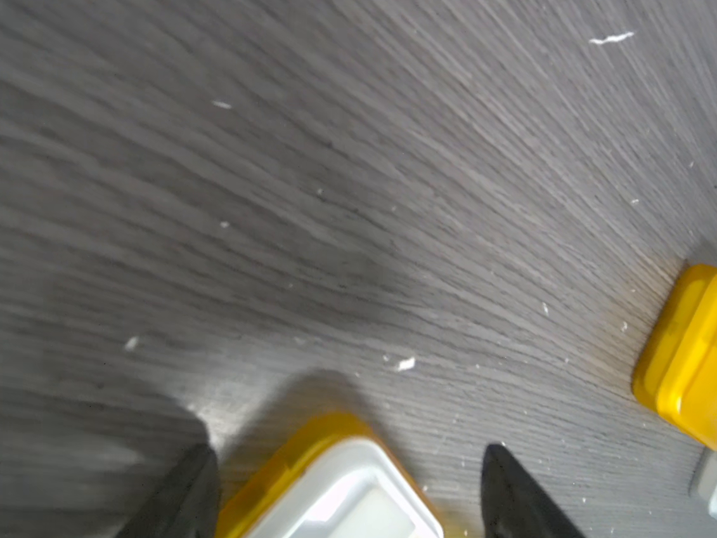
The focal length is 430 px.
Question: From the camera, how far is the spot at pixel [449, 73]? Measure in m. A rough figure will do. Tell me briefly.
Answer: Along the camera's viewing axis, the spot at pixel [449, 73] is 0.10m out.

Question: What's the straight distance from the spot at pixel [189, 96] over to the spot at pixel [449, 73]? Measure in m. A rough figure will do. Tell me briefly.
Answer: The estimated distance from the spot at pixel [449, 73] to the spot at pixel [189, 96] is 0.06m.

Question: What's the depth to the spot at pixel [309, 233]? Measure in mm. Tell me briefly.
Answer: The spot at pixel [309, 233] appears at a camera distance of 95mm.

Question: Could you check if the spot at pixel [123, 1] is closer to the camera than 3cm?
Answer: No

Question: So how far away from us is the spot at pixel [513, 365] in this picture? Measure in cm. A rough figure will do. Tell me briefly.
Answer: The depth of the spot at pixel [513, 365] is 15cm.

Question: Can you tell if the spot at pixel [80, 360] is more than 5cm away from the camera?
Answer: Yes

